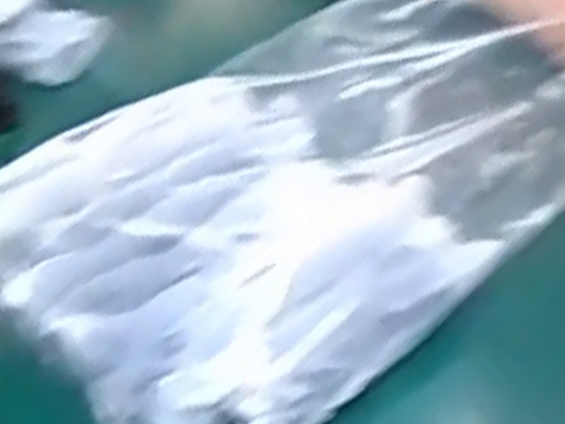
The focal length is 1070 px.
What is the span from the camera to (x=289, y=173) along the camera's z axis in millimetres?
509

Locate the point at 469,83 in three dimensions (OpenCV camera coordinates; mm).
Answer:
(96, -66, 557)

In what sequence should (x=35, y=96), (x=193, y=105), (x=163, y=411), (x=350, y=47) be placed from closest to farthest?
1. (x=163, y=411)
2. (x=193, y=105)
3. (x=350, y=47)
4. (x=35, y=96)

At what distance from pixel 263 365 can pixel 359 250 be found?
85 millimetres

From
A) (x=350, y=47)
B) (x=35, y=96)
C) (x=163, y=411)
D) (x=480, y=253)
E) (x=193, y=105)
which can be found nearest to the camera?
(x=163, y=411)

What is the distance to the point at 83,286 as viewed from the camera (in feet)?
1.523

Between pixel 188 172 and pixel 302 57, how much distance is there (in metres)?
0.131

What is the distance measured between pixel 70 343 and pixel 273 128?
6.28 inches

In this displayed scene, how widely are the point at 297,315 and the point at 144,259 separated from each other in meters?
0.075

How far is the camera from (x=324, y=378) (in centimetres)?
42.6

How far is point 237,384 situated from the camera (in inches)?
16.22

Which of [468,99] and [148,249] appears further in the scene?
[468,99]

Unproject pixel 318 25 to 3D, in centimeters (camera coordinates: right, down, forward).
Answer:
(2.1, -10.6, 61.2)

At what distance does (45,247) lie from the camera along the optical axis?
0.489 m

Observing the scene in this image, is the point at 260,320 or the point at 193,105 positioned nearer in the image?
the point at 260,320

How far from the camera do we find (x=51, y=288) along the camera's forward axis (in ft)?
1.555

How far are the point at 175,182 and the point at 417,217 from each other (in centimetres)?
11.7

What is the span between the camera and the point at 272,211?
1.612 ft

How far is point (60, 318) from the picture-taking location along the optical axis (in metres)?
0.454

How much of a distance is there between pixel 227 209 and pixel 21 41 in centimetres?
25.8

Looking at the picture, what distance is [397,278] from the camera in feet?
1.503

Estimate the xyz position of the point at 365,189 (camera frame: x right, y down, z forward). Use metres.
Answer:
(0.038, -0.010, 0.497)

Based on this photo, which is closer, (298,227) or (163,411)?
(163,411)
